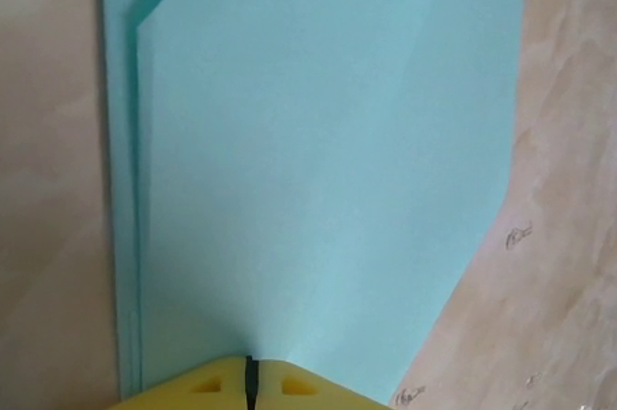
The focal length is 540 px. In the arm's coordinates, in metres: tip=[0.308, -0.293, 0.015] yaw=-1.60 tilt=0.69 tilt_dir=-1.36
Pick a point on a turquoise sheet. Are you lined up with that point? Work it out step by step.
Turquoise sheet: pixel (316, 10)
Going straight down, the gripper lands at: (243, 381)
Error right in the picture ≈ 0.011 m
Error up in the picture ≈ 0.062 m
Picture right, in the arm's axes = (cos(yaw), sin(yaw)) = (cos(-1.60), sin(-1.60)) = (-0.029, -1.000)
Picture up, in the arm's axes = (-sin(yaw), cos(yaw)) = (1.000, -0.029)
Move = error right × picture right + error up × picture up = 0.011 × (-0.029, -1.000) + 0.062 × (1.000, -0.029) = (0.062, -0.013) m
New position = tip + move = (0.308, -0.293) + (0.062, -0.013) = (0.370, -0.306) m
Length of the move = √(0.062² + (-0.013)²) = 0.063 m
Lined up (within 0.02 m)? 0.063 ≥ 0.02, so no
